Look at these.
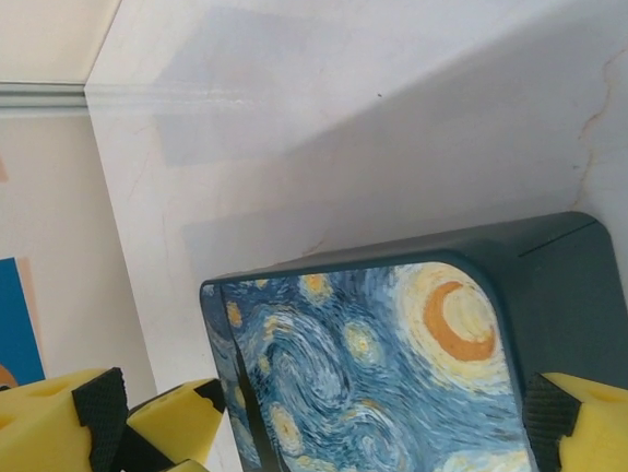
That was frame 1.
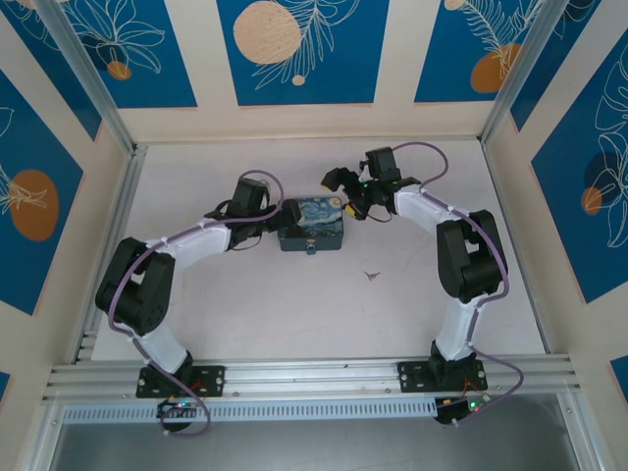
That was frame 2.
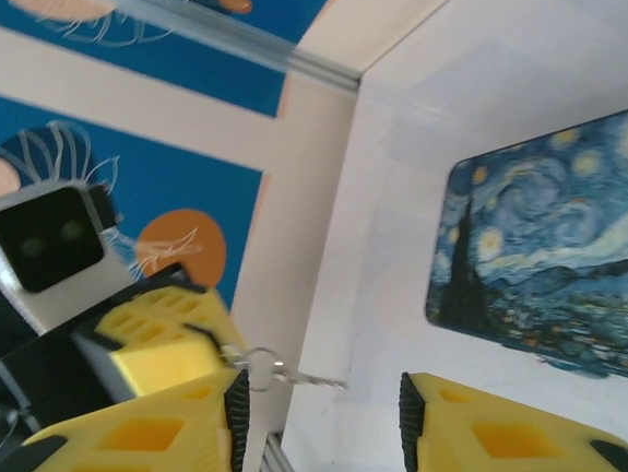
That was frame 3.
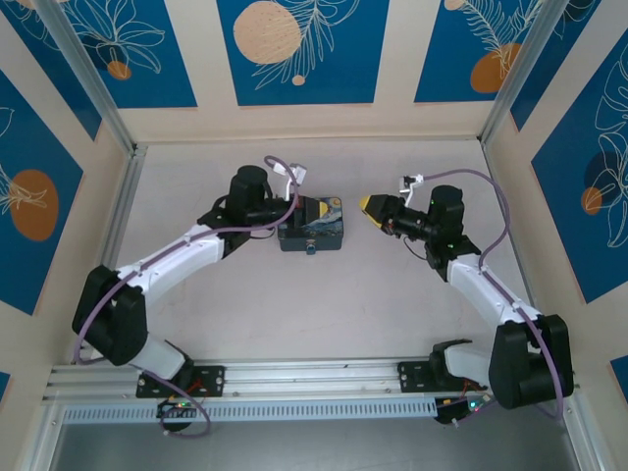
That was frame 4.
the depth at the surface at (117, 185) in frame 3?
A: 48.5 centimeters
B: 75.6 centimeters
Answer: B
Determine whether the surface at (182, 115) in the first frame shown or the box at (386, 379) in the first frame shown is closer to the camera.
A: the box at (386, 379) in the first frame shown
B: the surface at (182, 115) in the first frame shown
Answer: A
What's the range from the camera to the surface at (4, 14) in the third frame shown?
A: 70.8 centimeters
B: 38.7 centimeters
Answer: A
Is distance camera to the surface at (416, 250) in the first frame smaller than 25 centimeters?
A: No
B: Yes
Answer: B
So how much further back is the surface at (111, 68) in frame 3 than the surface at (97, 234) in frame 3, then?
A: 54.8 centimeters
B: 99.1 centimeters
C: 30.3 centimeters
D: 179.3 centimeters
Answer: A
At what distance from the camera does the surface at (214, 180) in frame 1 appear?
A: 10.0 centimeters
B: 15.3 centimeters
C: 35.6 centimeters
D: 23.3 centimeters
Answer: C
